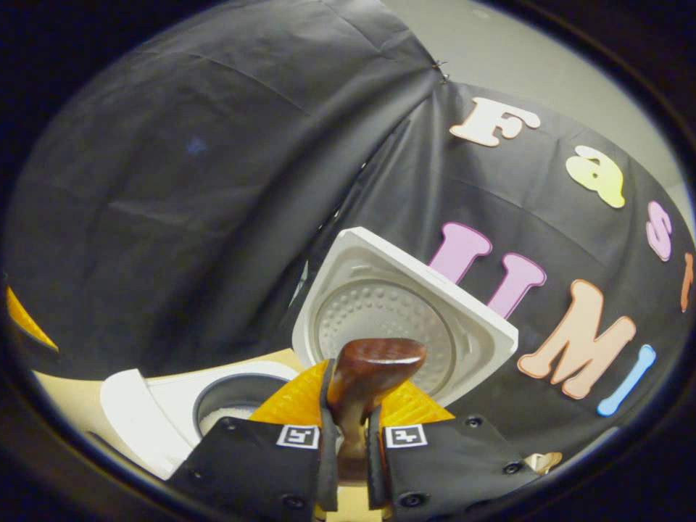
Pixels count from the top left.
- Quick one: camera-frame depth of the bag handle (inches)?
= not visible
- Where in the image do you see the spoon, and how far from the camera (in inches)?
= [365, 377], 2.6 inches
